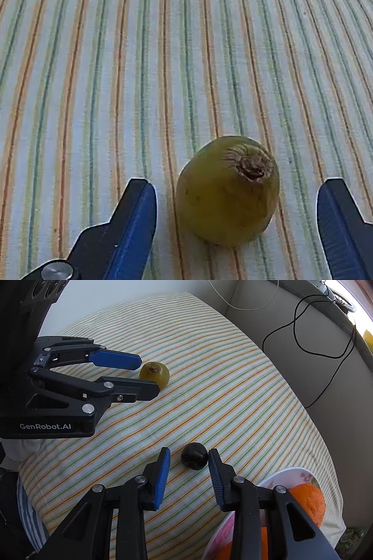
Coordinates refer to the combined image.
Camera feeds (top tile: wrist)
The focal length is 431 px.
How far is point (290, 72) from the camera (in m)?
0.18
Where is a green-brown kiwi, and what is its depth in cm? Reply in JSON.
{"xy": [228, 200], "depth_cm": 11.6}
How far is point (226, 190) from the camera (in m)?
0.12
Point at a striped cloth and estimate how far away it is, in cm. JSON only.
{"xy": [1, 48], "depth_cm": 14.8}
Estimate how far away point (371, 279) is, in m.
0.07
